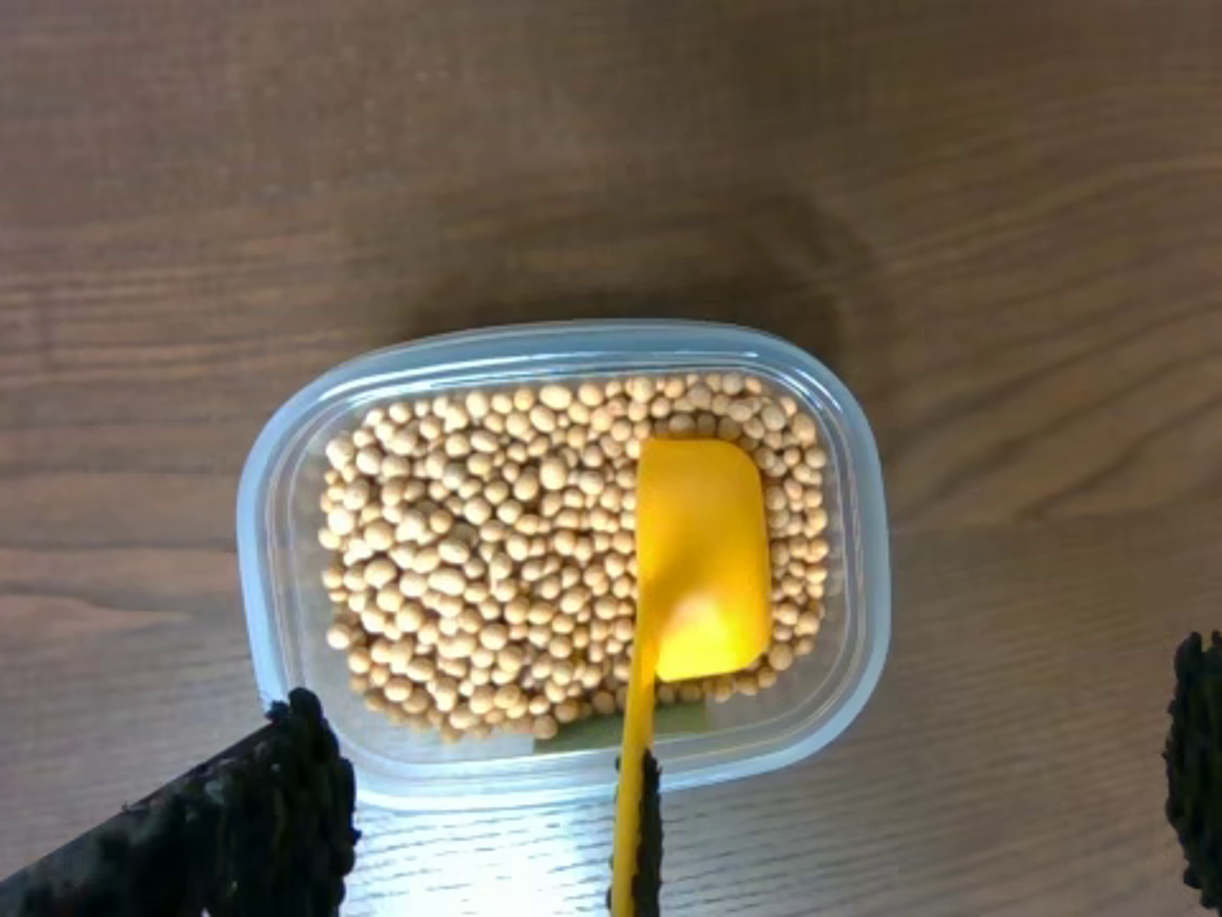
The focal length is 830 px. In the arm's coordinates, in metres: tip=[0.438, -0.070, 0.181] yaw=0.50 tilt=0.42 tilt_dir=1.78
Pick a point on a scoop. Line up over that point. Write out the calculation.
Scoop: pixel (698, 510)
Where the gripper would land: (672, 581)
Error right in the image ≈ 0.006 m
Error up in the image ≈ 0.018 m
Image right, in the arm's axes = (cos(yaw), sin(yaw)) = (cos(0.50), sin(0.50)) = (0.878, 0.479)
Image up, in the arm's axes = (-sin(yaw), cos(yaw)) = (-0.479, 0.878)
Move = error right × image right + error up × image up = 0.006 × (0.878, 0.479) + 0.018 × (-0.479, 0.878) = (-0.003, 0.019) m
Goal = tip + move = (0.438, -0.070) + (-0.003, 0.019) = (0.435, -0.051) m
Distance to move = √((-0.003)² + 0.019²) = 0.019 m
Already lined up (within 0.02 m)? 0.019 < 0.02, so yes
